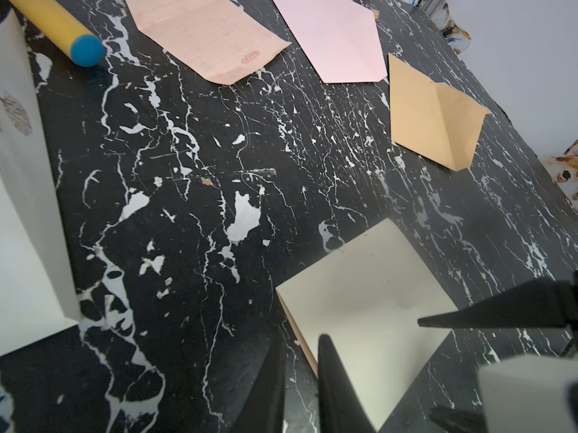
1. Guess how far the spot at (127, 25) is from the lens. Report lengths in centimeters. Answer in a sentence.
The spot at (127, 25) appears at a camera distance of 23.6 centimeters.
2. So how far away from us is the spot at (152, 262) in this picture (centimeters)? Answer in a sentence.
In camera coordinates, the spot at (152, 262) has a depth of 16.1 centimeters.
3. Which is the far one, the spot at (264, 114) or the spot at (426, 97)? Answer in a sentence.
Of the pair the spot at (264, 114) and the spot at (426, 97), the one farther out is the spot at (426, 97).
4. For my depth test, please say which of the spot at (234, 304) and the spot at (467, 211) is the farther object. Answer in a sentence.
Of the pair the spot at (234, 304) and the spot at (467, 211), the one farther out is the spot at (467, 211).
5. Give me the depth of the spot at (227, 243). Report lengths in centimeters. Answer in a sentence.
The spot at (227, 243) sits 18.2 centimeters from the camera.
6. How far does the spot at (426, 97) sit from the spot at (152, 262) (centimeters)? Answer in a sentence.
From the spot at (152, 262) to the spot at (426, 97) it is 45.9 centimeters.
